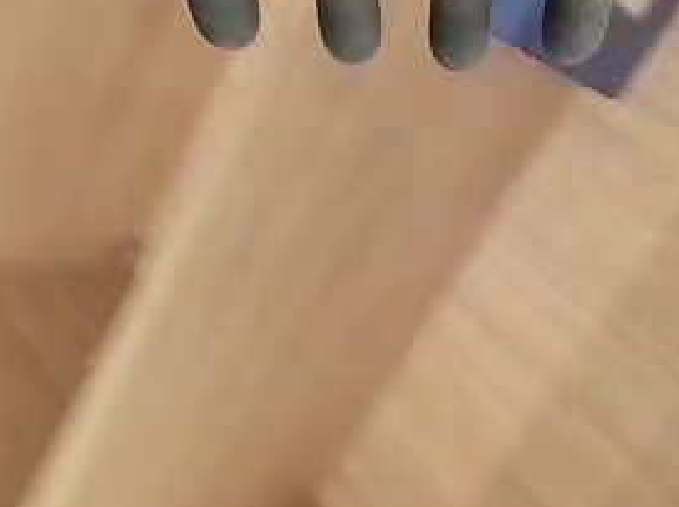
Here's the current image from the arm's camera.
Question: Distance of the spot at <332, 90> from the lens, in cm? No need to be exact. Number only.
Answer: 41

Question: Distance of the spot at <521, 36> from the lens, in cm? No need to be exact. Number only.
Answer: 45

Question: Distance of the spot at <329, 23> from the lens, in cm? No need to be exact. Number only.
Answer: 17

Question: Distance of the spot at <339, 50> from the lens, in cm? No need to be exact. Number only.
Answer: 18

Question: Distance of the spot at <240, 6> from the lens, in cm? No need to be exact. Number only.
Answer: 17

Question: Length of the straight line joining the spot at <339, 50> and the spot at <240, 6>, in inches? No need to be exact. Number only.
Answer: 1

